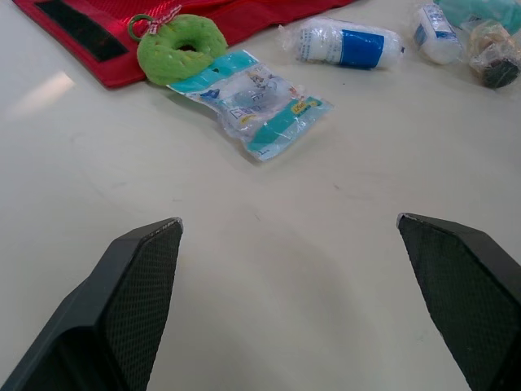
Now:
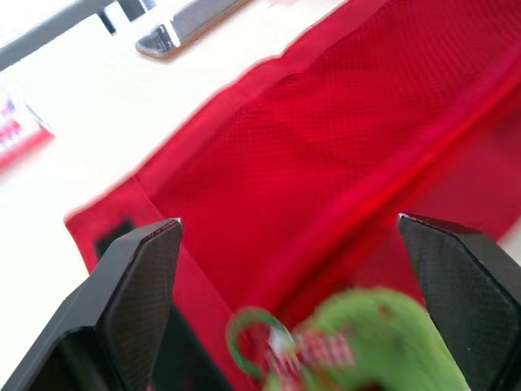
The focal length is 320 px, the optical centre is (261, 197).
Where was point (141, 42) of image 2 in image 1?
out of view
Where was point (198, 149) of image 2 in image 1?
out of view
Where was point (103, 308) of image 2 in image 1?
on the gripper
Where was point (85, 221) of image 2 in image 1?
out of view
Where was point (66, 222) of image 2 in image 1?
out of view
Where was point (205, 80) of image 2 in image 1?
out of view
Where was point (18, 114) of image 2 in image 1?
out of view
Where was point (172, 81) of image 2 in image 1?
out of view
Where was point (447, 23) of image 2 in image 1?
out of view
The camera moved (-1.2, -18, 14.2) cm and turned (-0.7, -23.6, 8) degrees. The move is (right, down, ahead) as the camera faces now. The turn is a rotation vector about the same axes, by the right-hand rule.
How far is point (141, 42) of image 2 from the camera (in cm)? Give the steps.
In image 1: out of view, so can't triangulate
Depth by eye ≈ 34.4 cm
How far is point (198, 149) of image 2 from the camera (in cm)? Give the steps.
In image 1: out of view, so can't triangulate
Depth by eye ≈ 18.9 cm
